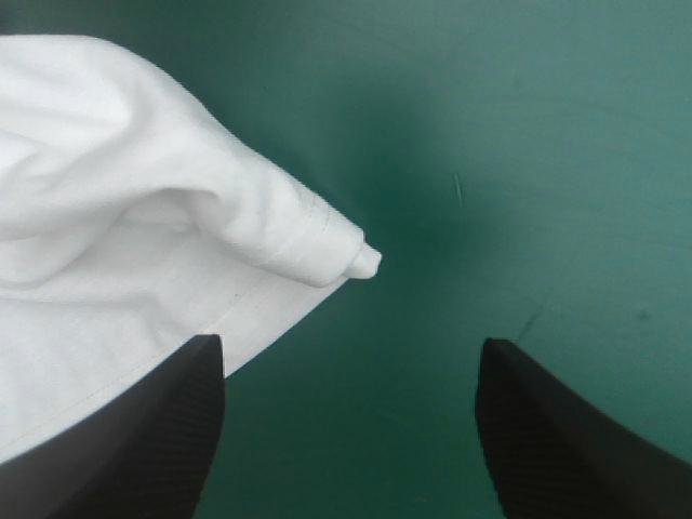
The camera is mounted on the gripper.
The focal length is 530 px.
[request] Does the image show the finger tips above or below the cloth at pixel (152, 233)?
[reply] Below.
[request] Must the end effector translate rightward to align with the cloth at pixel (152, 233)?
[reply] No.
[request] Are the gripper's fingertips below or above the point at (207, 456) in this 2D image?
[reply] Above.
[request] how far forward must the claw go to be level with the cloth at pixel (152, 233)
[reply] Roughly 6.5 cm.
